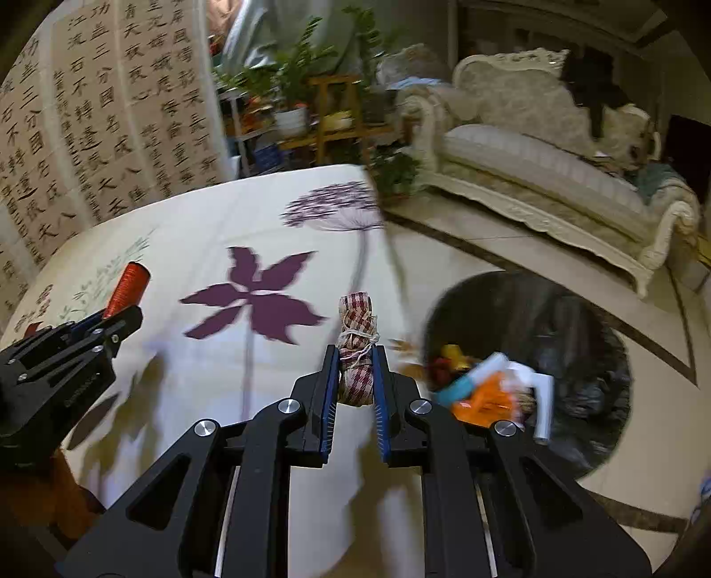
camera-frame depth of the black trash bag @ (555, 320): 29.7 centimetres.
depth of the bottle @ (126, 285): 14.5 centimetres.
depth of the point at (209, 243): 27.8 centimetres.
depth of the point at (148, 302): 21.6 centimetres.
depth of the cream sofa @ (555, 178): 99.6 centimetres.
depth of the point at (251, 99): 127.9 centimetres.
